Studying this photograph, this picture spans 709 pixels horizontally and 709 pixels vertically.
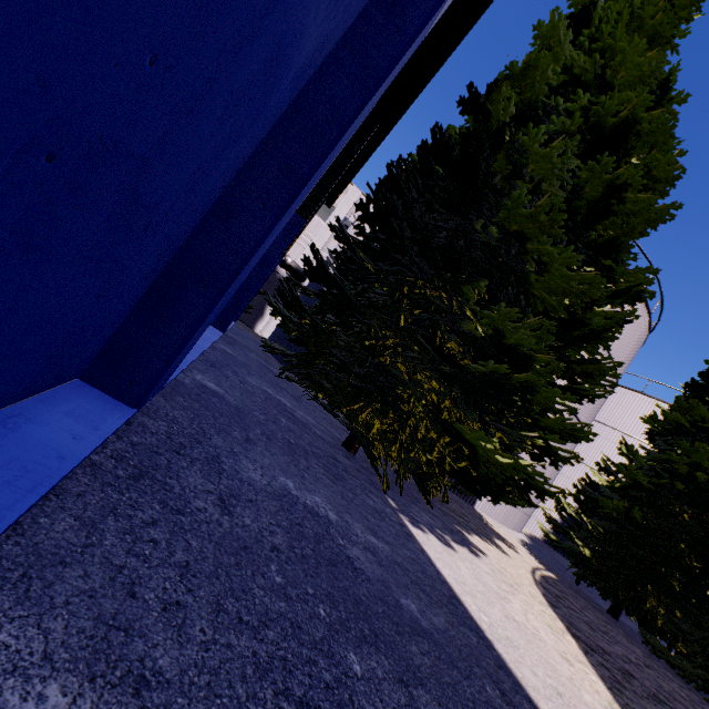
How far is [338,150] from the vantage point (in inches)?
150

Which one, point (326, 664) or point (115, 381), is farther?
point (115, 381)

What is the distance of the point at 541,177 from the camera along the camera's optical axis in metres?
6.28

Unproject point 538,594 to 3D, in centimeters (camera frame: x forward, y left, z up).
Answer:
(714, -372, -483)

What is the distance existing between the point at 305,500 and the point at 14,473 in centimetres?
255

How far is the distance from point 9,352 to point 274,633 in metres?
1.91

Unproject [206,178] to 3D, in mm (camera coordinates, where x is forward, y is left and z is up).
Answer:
(2463, 1027, 1220)

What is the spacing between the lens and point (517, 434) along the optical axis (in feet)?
25.5

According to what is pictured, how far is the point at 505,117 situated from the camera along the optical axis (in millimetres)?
7109

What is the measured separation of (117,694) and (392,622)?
6.78ft

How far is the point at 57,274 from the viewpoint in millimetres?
1578

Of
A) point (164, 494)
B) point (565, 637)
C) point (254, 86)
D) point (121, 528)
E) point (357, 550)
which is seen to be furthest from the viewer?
point (565, 637)

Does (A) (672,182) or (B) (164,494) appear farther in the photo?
(A) (672,182)

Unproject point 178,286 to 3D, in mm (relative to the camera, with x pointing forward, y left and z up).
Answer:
(2996, 1484, 576)

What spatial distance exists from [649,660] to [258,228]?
41.6 ft

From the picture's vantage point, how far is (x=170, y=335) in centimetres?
302

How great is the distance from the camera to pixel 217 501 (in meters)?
2.66

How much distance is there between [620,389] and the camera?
82.0ft

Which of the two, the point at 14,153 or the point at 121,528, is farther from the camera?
the point at 121,528

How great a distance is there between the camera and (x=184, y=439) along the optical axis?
3.23 metres

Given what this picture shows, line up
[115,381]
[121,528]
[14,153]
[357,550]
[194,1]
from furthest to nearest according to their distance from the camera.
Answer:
[357,550], [115,381], [121,528], [194,1], [14,153]

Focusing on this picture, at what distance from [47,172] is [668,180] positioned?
14.2 metres

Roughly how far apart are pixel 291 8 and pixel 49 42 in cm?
156
